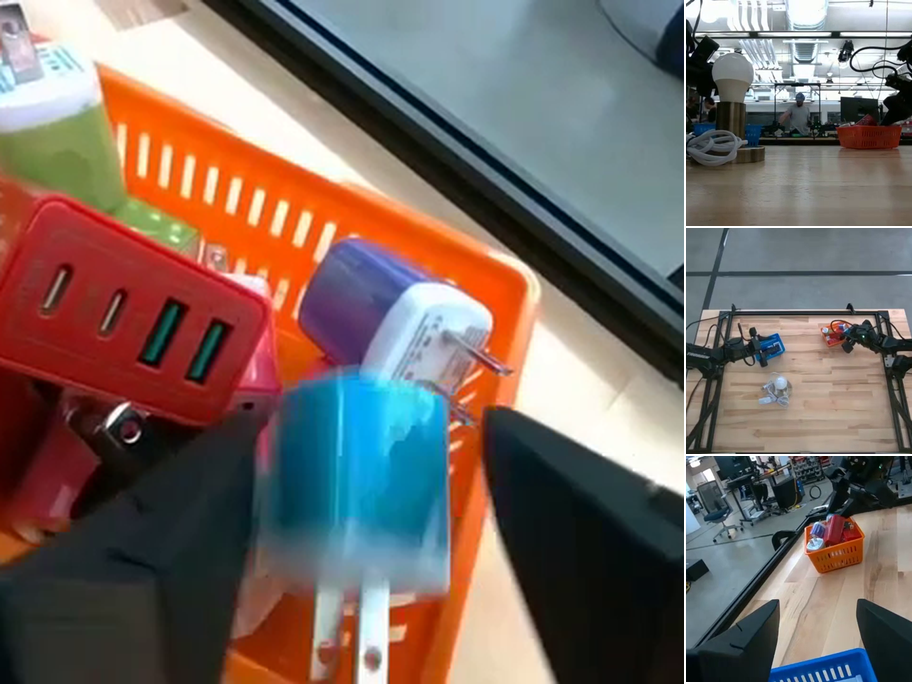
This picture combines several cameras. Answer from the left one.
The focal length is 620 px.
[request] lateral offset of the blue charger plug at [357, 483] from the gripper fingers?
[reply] 0.5 cm to the left
